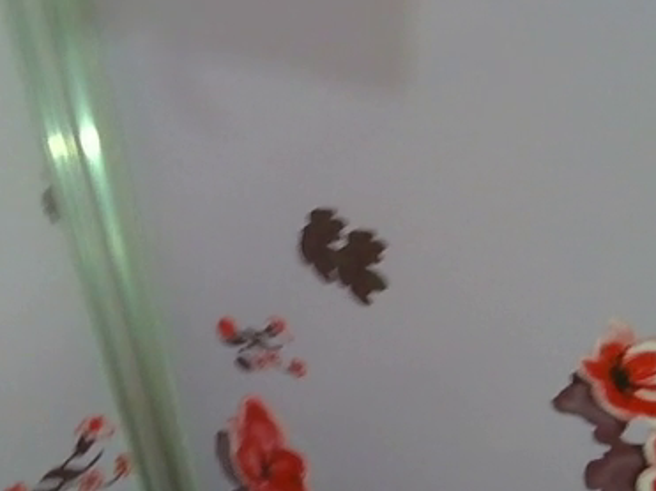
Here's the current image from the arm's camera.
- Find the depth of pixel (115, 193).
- 17.7 in or so.
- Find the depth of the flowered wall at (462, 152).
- 12.1 in or so.
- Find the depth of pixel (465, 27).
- 11.3 in or so.
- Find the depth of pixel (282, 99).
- 14.0 in or so.
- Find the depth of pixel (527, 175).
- 11.5 in or so.
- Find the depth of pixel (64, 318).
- 18.0 in or so.
